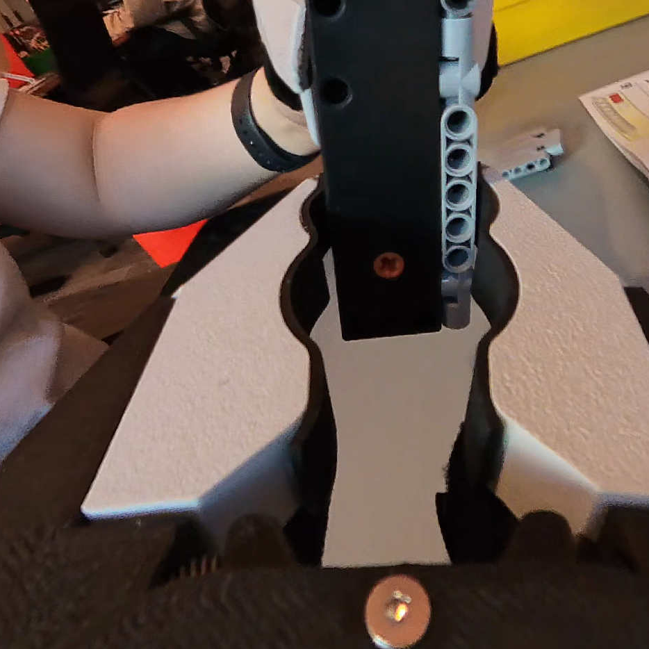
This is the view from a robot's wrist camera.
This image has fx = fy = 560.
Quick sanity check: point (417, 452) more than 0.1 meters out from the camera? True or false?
true

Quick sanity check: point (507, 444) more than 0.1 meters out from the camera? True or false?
false

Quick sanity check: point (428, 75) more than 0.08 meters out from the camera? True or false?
true

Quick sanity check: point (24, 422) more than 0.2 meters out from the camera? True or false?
true

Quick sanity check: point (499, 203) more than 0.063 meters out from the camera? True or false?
true

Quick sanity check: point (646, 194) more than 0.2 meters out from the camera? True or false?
true

